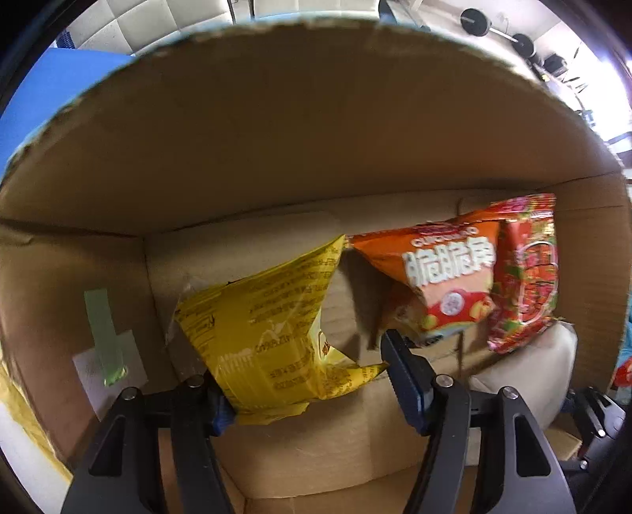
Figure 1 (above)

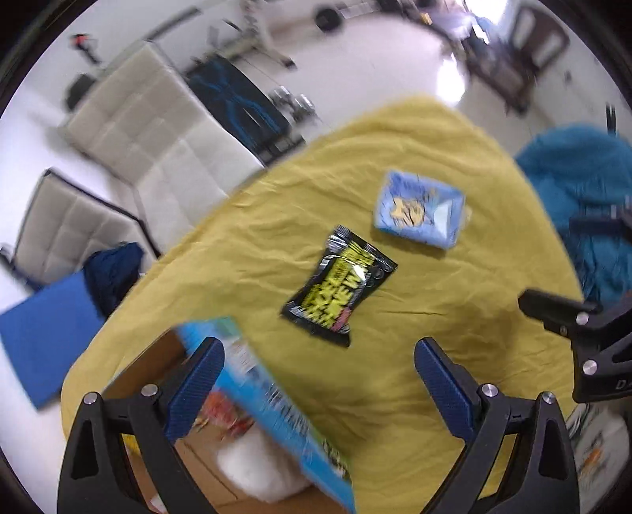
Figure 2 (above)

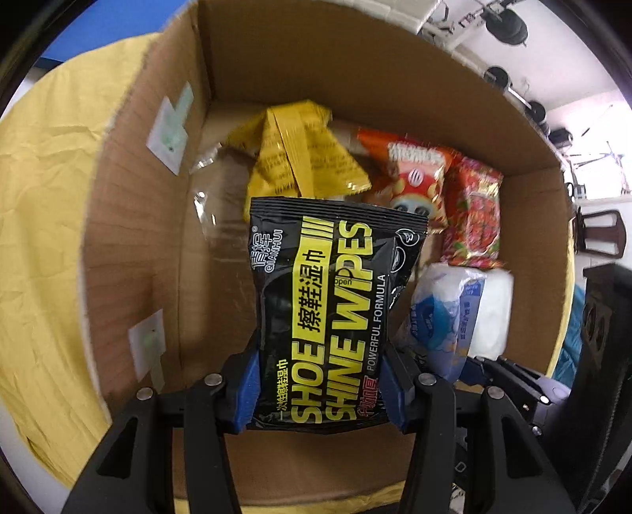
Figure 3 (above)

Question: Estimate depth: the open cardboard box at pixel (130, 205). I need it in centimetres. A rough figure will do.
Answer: 9 centimeters.

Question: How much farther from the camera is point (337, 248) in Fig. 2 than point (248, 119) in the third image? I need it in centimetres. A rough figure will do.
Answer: 12 centimeters.

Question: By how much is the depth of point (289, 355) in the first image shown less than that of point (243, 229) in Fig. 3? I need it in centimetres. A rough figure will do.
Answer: 10 centimeters.

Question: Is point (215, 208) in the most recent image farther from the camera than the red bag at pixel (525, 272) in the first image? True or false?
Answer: True.

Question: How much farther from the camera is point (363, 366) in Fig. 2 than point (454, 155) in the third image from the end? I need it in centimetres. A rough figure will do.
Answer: 18 centimeters.

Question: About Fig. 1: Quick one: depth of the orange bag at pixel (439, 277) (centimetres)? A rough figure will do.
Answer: 9 centimeters.

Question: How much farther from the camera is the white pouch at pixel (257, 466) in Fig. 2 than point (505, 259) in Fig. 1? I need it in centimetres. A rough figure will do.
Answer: 10 centimeters.

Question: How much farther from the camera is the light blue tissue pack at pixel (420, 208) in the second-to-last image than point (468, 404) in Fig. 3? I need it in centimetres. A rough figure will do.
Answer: 19 centimeters.

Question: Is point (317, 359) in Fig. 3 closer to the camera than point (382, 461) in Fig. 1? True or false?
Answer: True.

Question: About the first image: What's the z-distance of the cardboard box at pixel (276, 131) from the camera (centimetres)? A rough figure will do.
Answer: 5 centimeters.

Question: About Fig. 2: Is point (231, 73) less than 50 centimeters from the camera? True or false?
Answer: False.

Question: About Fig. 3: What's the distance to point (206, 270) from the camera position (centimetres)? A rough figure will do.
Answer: 16 centimeters.

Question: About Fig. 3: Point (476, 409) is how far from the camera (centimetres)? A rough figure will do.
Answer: 6 centimeters.

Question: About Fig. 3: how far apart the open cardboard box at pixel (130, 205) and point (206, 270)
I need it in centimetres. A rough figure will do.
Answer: 8 centimeters.

